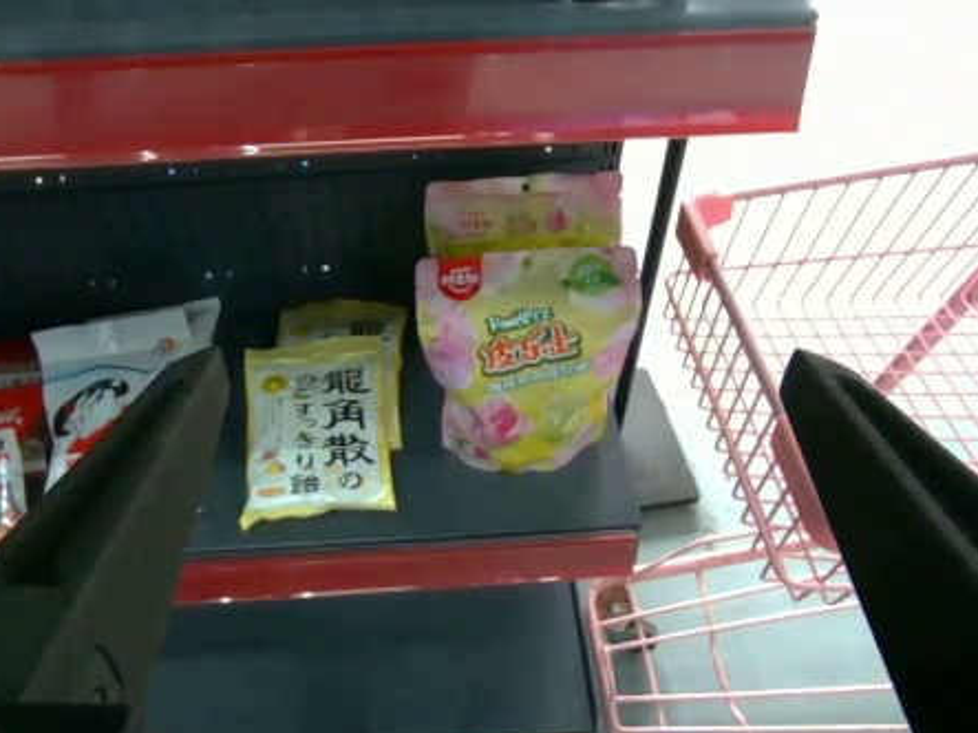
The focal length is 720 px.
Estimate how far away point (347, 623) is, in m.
0.978
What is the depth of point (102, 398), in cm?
65.0
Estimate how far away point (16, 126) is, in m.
0.277
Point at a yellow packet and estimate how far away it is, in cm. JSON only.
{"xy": [319, 444], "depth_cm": 63.6}
